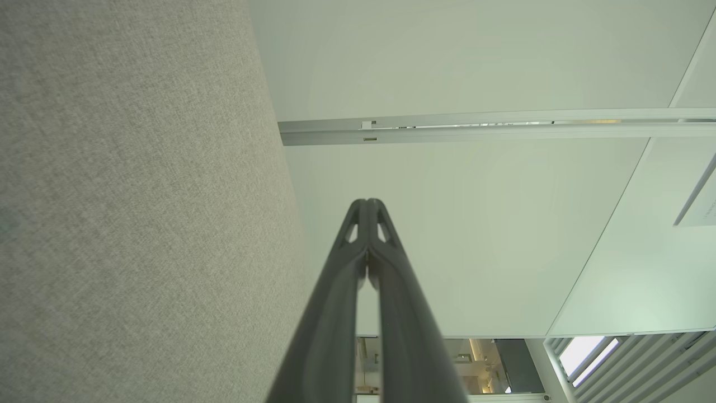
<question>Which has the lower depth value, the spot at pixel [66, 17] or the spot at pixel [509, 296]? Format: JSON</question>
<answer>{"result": "spot at pixel [66, 17]"}</answer>
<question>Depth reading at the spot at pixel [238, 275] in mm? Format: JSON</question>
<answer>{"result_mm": 263}</answer>
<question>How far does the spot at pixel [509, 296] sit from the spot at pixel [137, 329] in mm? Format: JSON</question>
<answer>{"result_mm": 1175}</answer>
